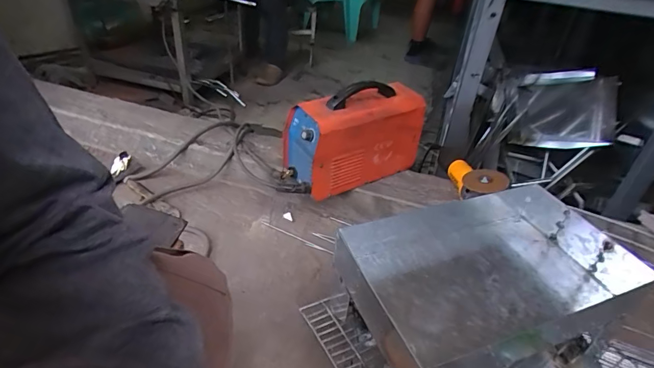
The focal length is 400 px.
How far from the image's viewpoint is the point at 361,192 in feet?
3.337

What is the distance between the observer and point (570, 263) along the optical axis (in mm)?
620

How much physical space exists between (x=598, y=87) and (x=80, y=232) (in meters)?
1.898

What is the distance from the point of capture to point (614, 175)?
1.390m

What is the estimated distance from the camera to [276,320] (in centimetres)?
80.9

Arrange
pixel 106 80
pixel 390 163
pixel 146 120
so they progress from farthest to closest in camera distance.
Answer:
pixel 106 80 → pixel 146 120 → pixel 390 163

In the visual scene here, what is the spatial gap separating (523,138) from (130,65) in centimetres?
193.5

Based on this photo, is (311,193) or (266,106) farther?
(266,106)

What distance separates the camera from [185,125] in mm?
1174

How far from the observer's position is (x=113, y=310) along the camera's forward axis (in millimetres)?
209

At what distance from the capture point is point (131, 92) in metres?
2.127

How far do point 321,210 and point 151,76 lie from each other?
4.727 ft

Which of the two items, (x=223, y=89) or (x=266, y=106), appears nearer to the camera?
(x=223, y=89)

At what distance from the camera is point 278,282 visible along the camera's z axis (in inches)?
35.07

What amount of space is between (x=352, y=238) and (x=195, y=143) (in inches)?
27.94

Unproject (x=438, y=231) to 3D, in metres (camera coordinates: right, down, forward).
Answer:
(0.177, 0.076, 0.636)

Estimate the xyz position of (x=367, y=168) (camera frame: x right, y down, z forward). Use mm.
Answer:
(100, -37, 997)

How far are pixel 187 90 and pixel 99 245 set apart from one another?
187.1cm

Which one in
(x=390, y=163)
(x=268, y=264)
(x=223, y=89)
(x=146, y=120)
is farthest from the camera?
(x=223, y=89)

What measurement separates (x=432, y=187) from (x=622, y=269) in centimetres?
51.9

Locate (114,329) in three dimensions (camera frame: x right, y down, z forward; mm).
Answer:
(-107, 73, 201)

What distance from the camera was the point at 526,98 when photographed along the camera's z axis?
1573mm

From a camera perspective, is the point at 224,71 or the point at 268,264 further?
the point at 224,71
